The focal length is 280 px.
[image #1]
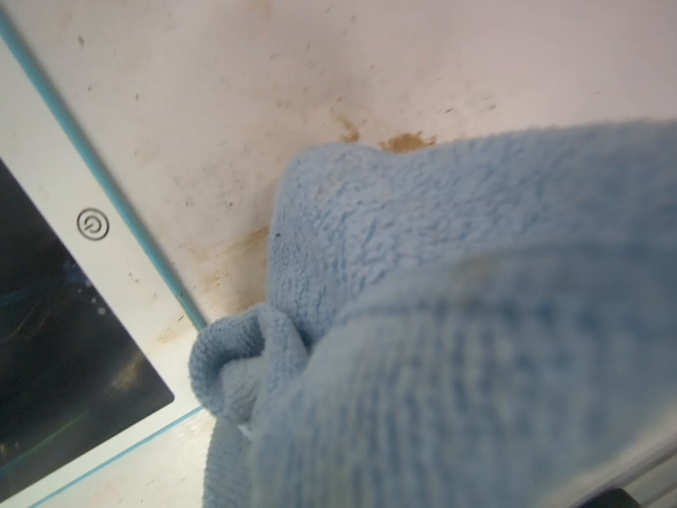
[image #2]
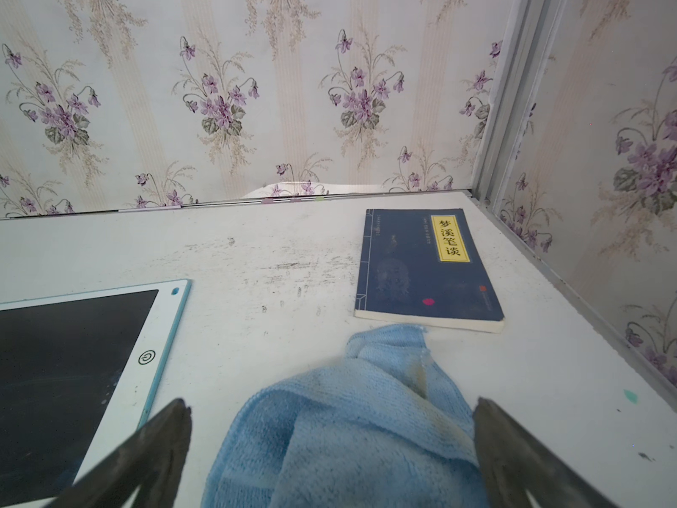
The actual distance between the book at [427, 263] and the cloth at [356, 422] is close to 19.8 centimeters.
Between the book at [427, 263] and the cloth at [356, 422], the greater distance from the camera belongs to the book.
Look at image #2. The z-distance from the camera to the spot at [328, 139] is 49.3 centimeters.
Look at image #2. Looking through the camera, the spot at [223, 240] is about 37.0 centimeters away.
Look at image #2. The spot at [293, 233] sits 38.1 centimeters from the camera.
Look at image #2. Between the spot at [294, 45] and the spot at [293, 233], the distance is 26.5 centimeters.
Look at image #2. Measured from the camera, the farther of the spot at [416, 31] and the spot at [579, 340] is the spot at [416, 31].
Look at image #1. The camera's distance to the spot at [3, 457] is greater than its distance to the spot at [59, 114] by 2.0 centimeters.
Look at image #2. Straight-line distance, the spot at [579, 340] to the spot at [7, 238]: 68.1 centimeters.
